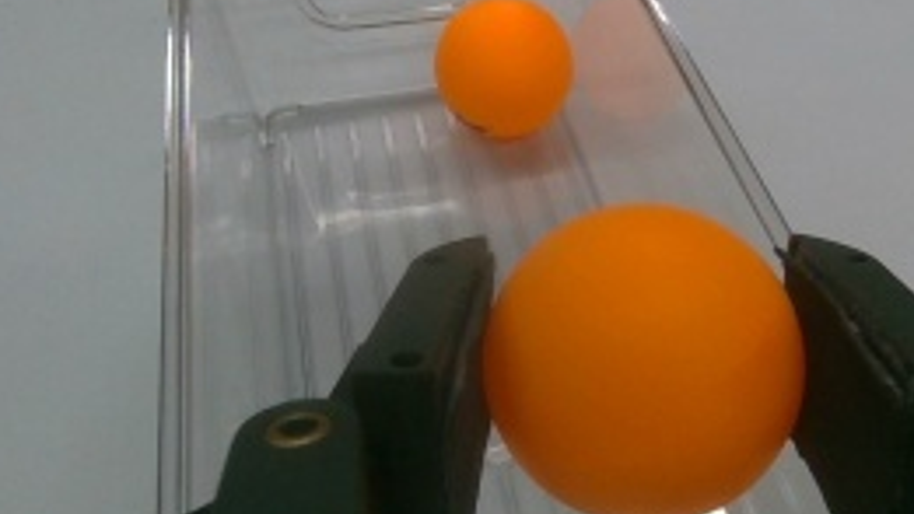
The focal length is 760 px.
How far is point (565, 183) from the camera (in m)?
0.23
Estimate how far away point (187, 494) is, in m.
0.09
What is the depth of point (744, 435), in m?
0.08
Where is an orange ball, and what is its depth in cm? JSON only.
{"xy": [639, 361], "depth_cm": 7.5}
